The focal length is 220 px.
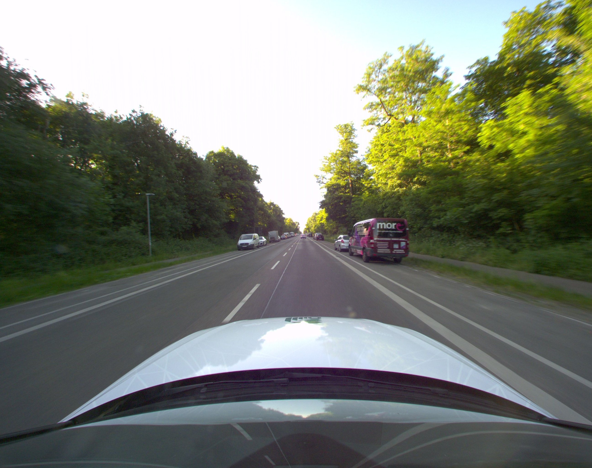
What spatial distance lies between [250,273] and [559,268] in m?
11.1

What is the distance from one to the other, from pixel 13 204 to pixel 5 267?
3130mm

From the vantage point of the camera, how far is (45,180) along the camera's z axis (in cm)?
1081

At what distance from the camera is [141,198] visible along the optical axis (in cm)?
1964

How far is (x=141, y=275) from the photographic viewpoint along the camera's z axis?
10040mm

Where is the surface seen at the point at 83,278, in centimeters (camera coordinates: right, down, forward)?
(-850, 178, 867)

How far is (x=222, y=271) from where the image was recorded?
31.7 feet

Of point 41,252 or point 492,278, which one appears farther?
point 41,252

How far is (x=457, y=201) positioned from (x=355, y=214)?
28249 mm

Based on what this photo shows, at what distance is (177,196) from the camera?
76.6ft

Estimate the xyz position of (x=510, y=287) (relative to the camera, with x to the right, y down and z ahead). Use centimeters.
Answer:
(598, 155, 629)

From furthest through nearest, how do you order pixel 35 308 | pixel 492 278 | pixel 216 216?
pixel 216 216
pixel 492 278
pixel 35 308

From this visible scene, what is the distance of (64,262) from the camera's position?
471 inches

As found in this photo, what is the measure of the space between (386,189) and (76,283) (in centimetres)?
2655

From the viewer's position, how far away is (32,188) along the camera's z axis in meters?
10.6

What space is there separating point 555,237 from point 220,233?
3554 centimetres

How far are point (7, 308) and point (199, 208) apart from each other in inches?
990

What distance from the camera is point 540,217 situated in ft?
28.7

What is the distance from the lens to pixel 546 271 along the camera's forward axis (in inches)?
313

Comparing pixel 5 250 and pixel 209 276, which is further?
pixel 5 250

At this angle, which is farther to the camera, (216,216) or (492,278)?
(216,216)

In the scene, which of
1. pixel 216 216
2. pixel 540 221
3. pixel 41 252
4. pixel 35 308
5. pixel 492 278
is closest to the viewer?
pixel 35 308

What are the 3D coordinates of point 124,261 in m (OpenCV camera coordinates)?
(-11.79, 1.91, 14.87)
